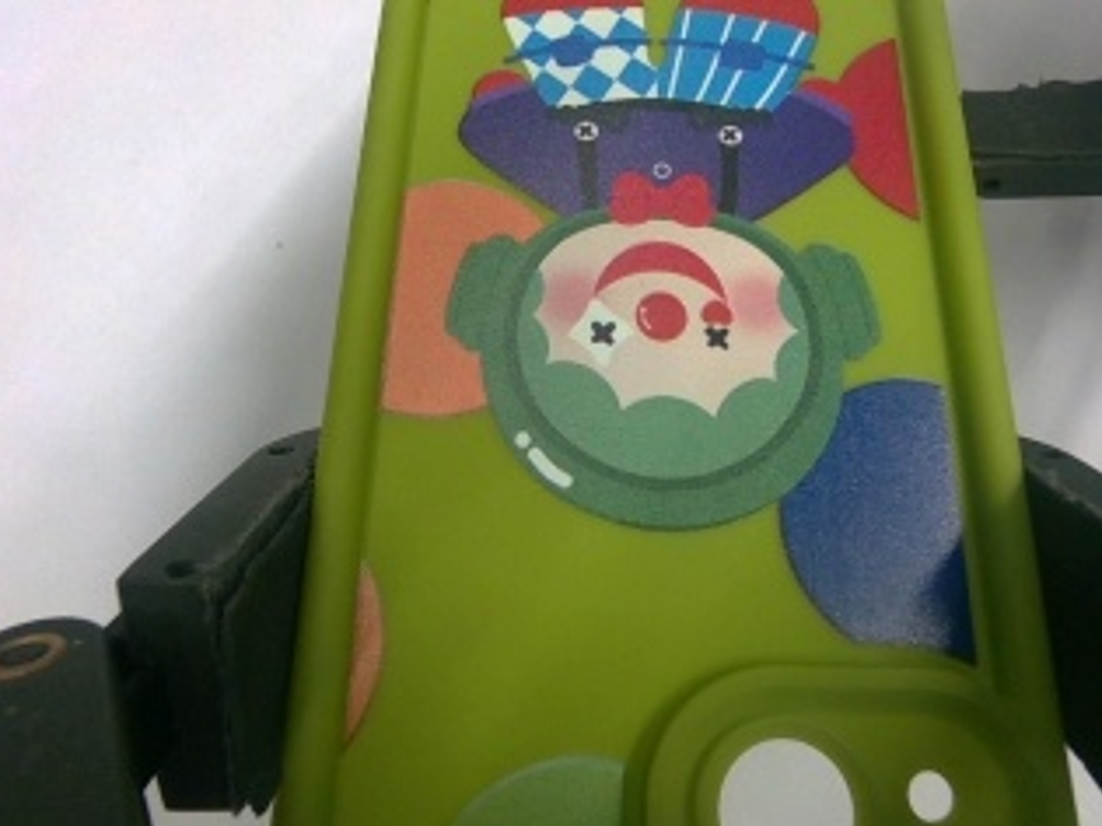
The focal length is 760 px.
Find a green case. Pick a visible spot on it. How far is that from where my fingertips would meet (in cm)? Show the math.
Where the fingertips would meet: at (648, 470), depth: about 11.4 cm
Green case: at (673, 610), depth: about 7.2 cm
Ahead = object depth - fingertip depth = 7.2 - 11.4 = -4.2 cm
Right of the fingertips: about -0.1 cm
Down from the fingertips: about 1.1 cm
Straight-line distance = sqrt(ahead^2 + right^2 + down^2) = sqrt((-4.2)^2 + (-0.1)^2 + 1.1^2) = 4.3 cm
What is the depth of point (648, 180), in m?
0.08
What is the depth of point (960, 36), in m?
0.20
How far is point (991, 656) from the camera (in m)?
0.07
